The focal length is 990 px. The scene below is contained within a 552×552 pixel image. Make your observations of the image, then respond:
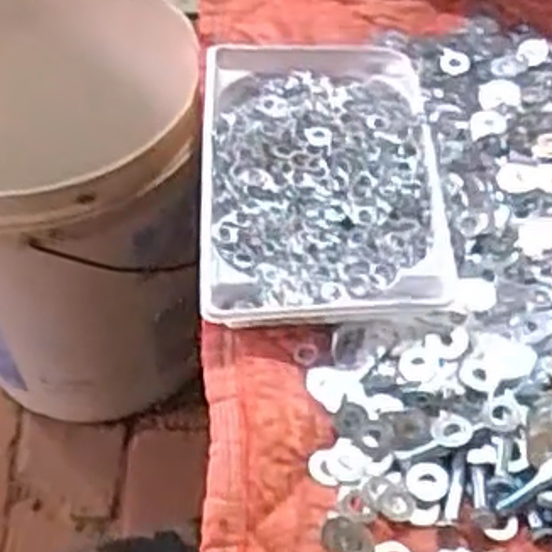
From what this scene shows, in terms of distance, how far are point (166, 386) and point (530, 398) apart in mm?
502

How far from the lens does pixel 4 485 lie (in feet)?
3.28

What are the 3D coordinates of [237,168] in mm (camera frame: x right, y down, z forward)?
(-25, -69, 641)

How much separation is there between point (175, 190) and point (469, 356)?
0.33 meters

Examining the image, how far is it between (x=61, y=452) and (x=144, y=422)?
0.300 feet

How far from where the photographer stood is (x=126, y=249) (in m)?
0.82

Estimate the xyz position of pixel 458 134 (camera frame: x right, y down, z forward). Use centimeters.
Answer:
(12.4, -9.7, 68.5)

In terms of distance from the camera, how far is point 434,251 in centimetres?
60.9

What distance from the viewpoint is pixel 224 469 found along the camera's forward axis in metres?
0.53

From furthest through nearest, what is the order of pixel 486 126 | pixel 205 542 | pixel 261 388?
pixel 486 126
pixel 261 388
pixel 205 542

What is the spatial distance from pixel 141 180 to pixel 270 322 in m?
0.25

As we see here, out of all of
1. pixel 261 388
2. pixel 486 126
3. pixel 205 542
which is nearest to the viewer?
pixel 205 542

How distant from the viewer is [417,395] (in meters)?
0.56

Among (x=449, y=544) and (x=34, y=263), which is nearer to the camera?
(x=449, y=544)

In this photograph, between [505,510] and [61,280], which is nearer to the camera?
[505,510]

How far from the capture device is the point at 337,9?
2.522ft

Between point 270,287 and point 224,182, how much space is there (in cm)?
8.5

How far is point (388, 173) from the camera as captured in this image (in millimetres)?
643

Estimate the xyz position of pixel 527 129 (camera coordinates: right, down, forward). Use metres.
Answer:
(0.170, -0.099, 0.679)

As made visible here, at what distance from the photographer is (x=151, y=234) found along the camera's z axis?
0.82 m

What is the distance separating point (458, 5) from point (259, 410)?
1.347 feet

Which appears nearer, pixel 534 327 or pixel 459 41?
pixel 534 327

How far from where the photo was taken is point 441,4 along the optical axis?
0.80 metres
